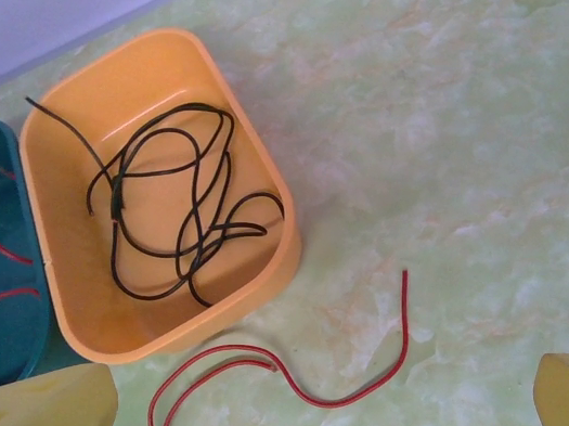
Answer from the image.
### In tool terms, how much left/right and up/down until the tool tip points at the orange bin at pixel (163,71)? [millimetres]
left 135; up 33

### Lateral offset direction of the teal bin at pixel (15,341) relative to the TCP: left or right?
left

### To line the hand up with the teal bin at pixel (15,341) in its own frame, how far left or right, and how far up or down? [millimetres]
left 240; down 158

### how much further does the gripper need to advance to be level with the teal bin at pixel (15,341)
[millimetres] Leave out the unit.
189

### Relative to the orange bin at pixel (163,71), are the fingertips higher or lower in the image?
lower

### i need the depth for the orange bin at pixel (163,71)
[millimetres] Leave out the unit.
365

